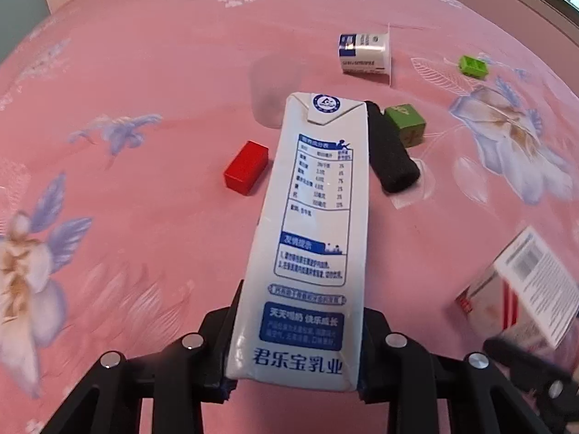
Q: Which is nearer the right edge of the frame, the tipped yogurt cup or the red block at pixel 245,167?
A: the tipped yogurt cup
Q: To drag the small green block at pixel 472,66 away from the tipped yogurt cup, should I pull it leftward in the picture?
A: no
Q: Picture a shutter sliding down over the image from the top. Which gets covered first: the black cylinder at pixel 391,148 or the tipped yogurt cup?
A: the tipped yogurt cup
Q: Which thirds line would the small green block at pixel 472,66 have to cross the centre of the frame to reach: left or right?
A: left
Q: Turning the photo upside down by spinning it 180 degrees, on which side would the green cube at pixel 407,123 appear, left or right?
A: left
Q: Scanning the photo from top to bottom, do you reach the red block at pixel 245,167 after the small green block at pixel 472,66?
A: yes
